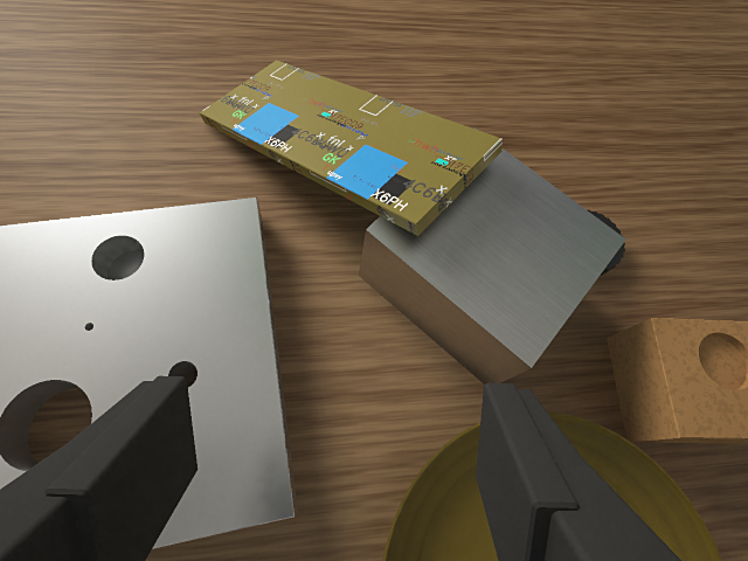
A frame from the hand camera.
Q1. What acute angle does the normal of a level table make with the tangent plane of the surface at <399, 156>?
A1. Around 69°

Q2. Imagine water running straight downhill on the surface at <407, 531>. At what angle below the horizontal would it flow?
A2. Around 33°

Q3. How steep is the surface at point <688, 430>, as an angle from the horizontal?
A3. Around 1°

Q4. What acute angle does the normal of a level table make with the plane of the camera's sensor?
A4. Around 67°

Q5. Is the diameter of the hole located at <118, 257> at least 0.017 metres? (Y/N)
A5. Y

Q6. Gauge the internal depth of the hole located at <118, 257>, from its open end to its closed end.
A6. Around 0.021 metres

